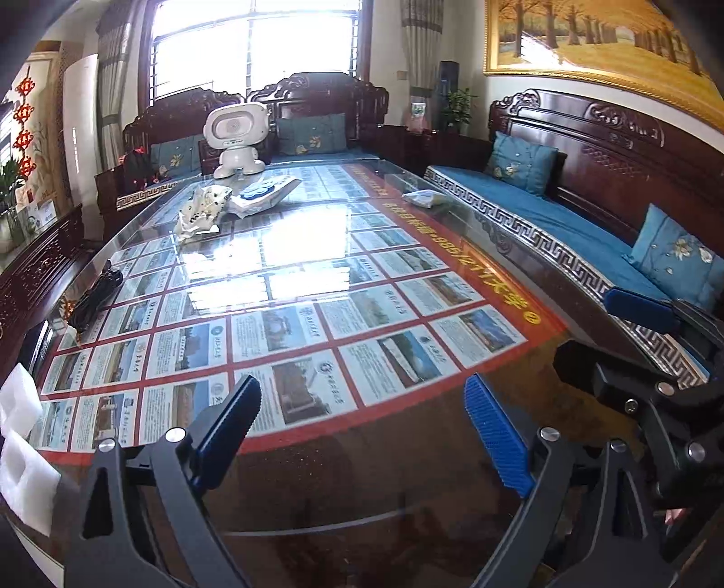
How much distance separates the camera from point (297, 238)? 0.463 meters
In this picture, how far from the camera is point (256, 313)? 0.304 meters
What is the distance between the camera and point (548, 476)? 0.050 meters
Work out how much farther point (344, 124) lies from the camera than point (540, 401) does. 1.582 meters
Depth reading at point (428, 165)? 1.552 meters
What's the depth of point (370, 518) in this frame? 0.144 meters
